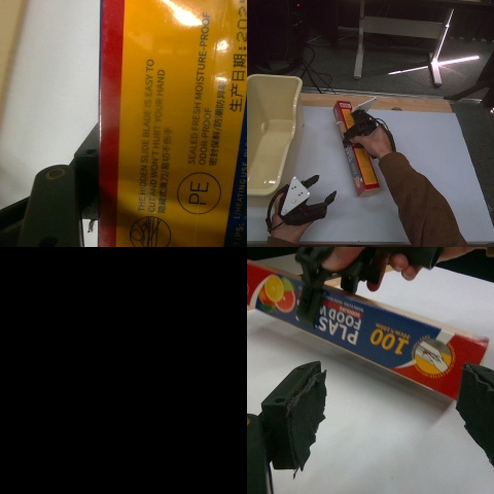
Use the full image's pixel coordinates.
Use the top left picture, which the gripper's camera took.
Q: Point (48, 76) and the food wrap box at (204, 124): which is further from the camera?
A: Point (48, 76)
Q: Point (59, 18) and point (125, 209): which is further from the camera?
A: Point (59, 18)
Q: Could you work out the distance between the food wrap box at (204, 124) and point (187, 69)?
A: 0.015 metres
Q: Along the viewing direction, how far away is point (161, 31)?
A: 0.054 metres
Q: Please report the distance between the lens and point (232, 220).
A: 0.063 metres
